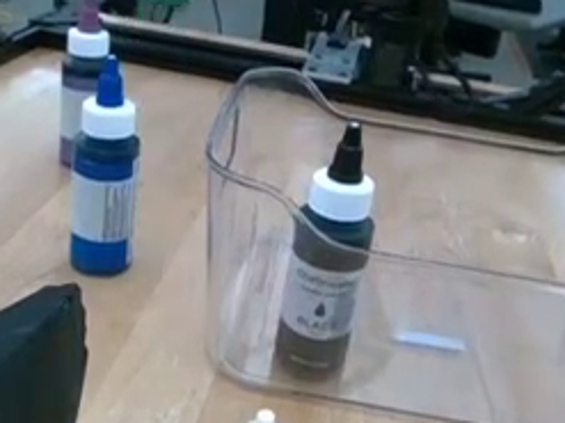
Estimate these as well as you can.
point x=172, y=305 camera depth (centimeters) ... 39.2
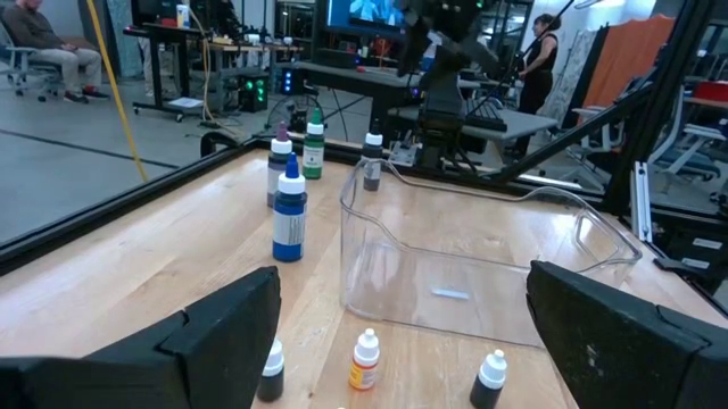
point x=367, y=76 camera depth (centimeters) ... 116.9
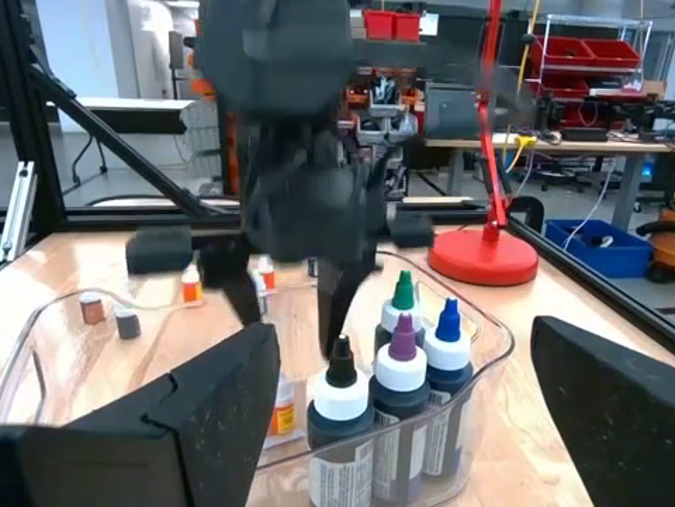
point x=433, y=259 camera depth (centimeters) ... 59.2
